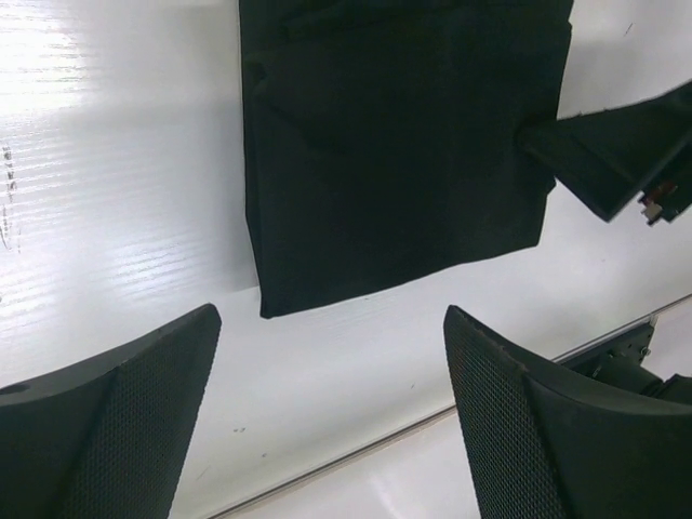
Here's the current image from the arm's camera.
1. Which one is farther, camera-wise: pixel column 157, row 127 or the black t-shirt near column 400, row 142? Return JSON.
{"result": "black t-shirt near column 400, row 142"}
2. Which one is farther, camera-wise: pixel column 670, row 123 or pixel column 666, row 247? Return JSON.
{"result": "pixel column 666, row 247"}
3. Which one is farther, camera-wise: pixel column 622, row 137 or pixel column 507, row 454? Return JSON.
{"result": "pixel column 622, row 137"}
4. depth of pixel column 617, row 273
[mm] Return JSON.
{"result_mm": 480}
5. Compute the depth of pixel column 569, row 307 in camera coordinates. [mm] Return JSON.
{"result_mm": 464}
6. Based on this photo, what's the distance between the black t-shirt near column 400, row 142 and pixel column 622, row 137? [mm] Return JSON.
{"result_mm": 123}
